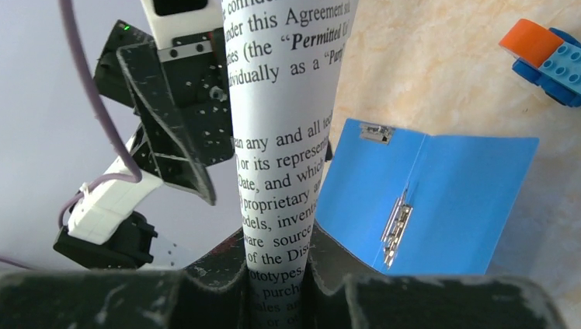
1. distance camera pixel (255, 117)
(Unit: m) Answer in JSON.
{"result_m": 0.07}
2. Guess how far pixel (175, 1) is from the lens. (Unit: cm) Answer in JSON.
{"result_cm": 23}
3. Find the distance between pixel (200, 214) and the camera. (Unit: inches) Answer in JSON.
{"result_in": 38}
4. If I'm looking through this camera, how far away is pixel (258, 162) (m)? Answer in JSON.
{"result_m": 0.07}
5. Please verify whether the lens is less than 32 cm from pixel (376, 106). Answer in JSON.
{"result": false}
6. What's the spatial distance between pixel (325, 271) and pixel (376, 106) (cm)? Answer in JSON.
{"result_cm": 62}
